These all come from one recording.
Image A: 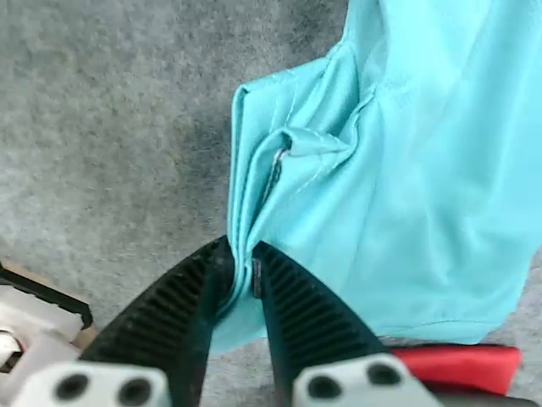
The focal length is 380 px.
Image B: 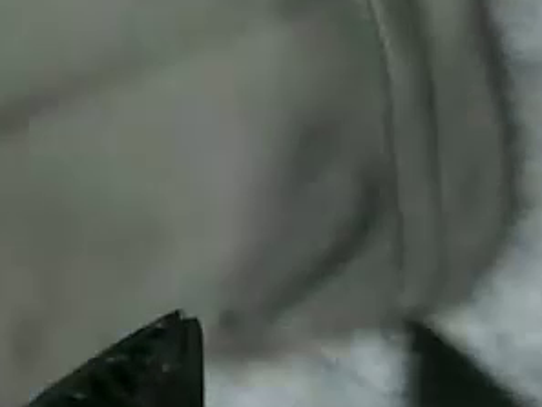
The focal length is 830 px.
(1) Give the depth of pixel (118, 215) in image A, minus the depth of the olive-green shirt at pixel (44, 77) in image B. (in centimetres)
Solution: 6.7
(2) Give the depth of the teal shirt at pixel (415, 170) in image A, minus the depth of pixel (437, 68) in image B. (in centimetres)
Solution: 4.1
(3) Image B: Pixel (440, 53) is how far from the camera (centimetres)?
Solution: 14.0
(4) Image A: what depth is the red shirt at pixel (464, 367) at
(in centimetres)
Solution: 25.2
